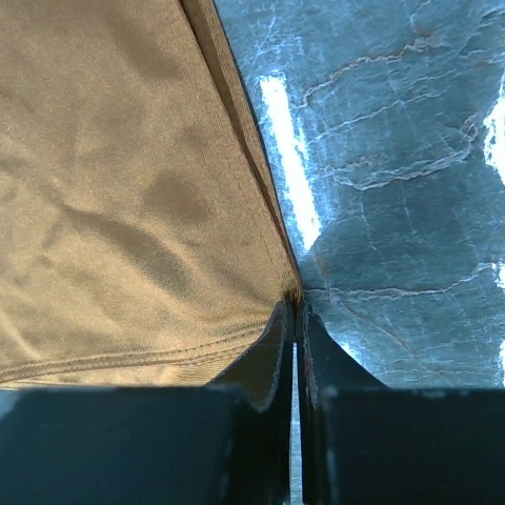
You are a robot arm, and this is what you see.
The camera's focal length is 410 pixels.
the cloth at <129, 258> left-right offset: left 6.5 cm
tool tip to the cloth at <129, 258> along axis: 2.2 cm
